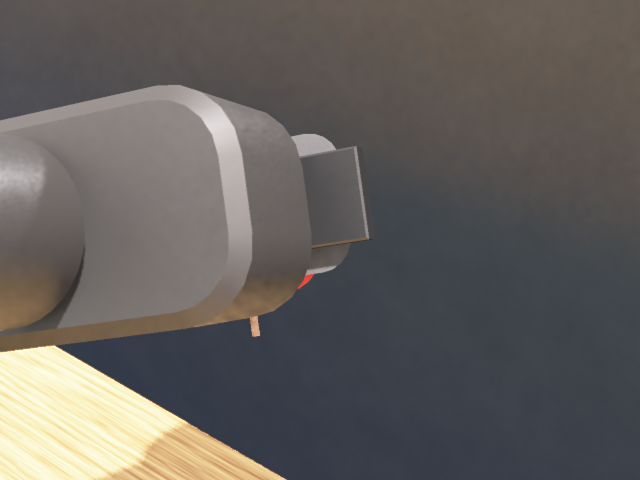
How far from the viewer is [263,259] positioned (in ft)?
0.67

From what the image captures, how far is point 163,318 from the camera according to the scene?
0.665 feet

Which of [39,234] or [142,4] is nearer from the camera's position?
[39,234]

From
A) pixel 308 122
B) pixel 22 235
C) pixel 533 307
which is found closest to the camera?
pixel 22 235

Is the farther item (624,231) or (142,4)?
(142,4)

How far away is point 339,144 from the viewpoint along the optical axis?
26.80 inches

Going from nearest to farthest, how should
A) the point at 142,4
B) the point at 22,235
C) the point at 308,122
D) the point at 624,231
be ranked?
the point at 22,235 → the point at 624,231 → the point at 308,122 → the point at 142,4

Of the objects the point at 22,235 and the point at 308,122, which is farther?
the point at 308,122

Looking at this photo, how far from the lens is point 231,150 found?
199 millimetres

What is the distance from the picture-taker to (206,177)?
0.651ft

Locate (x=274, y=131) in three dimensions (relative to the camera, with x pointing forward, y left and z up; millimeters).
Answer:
(224, 10, 24)

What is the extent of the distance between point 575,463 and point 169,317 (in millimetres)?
517

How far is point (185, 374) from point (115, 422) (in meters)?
0.42

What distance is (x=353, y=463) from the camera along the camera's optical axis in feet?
2.67

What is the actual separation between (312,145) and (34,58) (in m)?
0.69

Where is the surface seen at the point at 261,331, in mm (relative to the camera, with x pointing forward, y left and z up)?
(821, 48, -75)

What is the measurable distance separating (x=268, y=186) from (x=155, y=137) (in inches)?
1.02

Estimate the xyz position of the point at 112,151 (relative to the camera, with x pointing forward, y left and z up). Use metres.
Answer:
(0.206, 0.043, 0.018)

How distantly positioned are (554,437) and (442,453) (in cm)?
10.4

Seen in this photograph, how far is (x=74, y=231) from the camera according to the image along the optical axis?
0.20 meters

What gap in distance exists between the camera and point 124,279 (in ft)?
0.67

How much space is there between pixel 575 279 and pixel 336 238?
399 mm

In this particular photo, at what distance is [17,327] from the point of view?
0.683ft
